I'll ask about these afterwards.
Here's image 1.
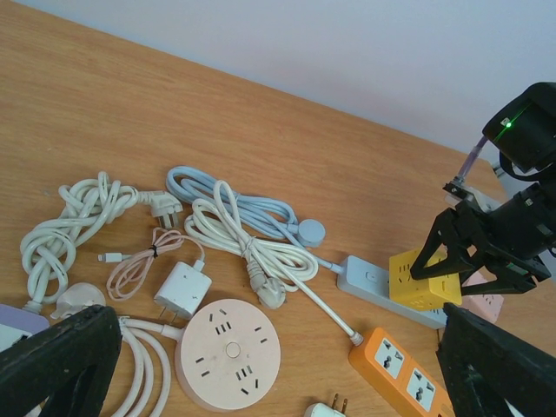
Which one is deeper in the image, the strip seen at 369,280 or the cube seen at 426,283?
The strip
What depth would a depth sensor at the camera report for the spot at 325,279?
45.2 cm
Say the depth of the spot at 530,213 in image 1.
31.5 cm
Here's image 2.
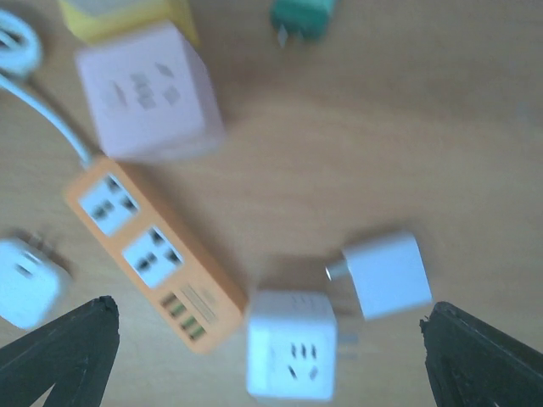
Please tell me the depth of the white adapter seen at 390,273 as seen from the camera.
23.4 cm
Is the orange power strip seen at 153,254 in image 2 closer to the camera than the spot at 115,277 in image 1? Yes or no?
Yes
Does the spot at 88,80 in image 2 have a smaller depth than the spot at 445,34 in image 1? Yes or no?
Yes
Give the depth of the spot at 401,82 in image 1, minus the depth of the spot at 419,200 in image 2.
39.4 cm
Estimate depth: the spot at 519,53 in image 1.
61.6 cm
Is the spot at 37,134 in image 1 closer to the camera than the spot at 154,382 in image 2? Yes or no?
No
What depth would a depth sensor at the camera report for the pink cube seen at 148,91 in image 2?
17.8 cm
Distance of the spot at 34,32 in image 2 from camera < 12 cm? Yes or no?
No
